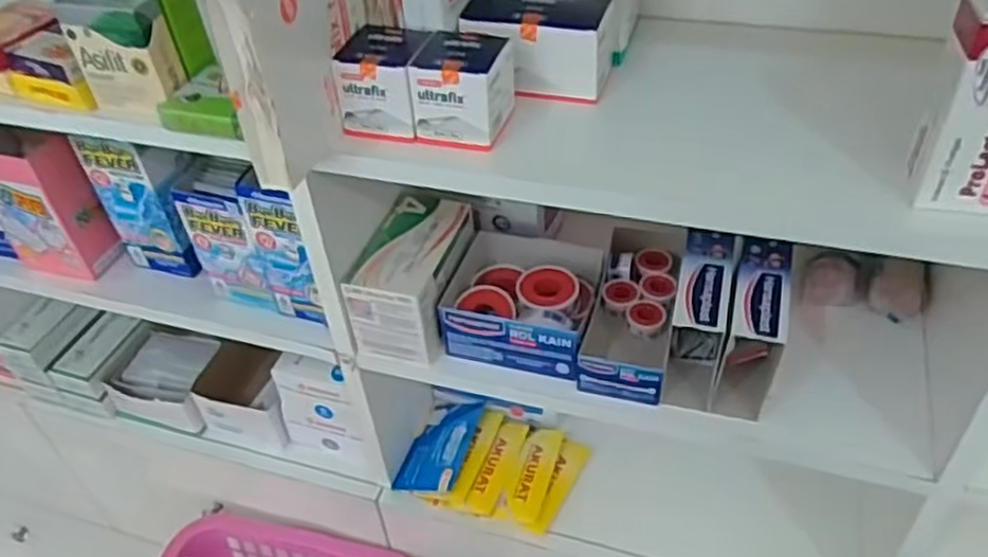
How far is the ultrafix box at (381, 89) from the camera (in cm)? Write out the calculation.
Opposite edges: (381, 25), (381, 139)
Physical span ≈ 8.0 cm
Apparent span = 139 - 25 = 114 px
Focal length ≈ 780 px
Distance = focal length * physical span / apparent span = 780 * 8.0 / 114 = 54.7 cm
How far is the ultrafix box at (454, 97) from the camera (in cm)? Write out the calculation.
Opposite edges: (461, 32), (461, 147)
Physical span ≈ 7.9 cm
Apparent span = 147 - 32 = 115 px
Distance = focal length * physical span / apparent span = 780 * 7.9 / 115 = 53.6 cm
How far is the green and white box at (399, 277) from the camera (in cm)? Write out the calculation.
Opposite edges: (428, 192), (376, 356)
Physical span ≈ 15.4 cm
Apparent span = sqrt((428 - 376)^2 + (356 - 192)^2) = 172 px
Distance = focal length * physical span / apparent span = 780 * 15.4 / 172 = 69.8 cm
